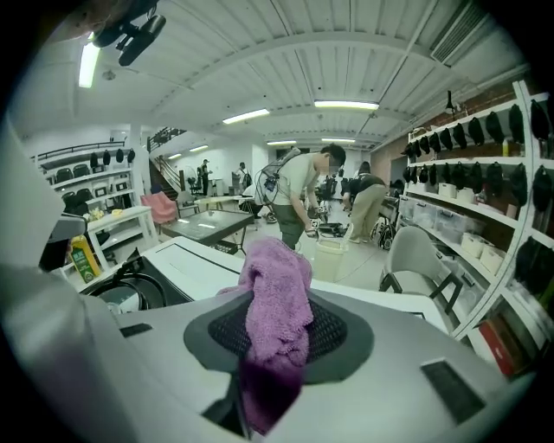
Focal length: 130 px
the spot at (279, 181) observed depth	1.23 meters
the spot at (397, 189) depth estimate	2.69 meters
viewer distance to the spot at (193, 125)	3.28 meters
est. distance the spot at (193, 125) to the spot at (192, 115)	0.67 meters
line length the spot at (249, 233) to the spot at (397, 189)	3.86 meters
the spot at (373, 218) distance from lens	2.00 meters
